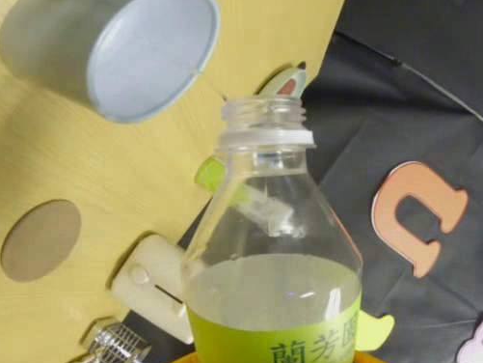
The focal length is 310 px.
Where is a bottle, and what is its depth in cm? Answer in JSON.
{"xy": [272, 273], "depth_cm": 9.1}
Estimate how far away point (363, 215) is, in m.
0.787
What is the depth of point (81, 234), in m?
0.362
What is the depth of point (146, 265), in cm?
44.0
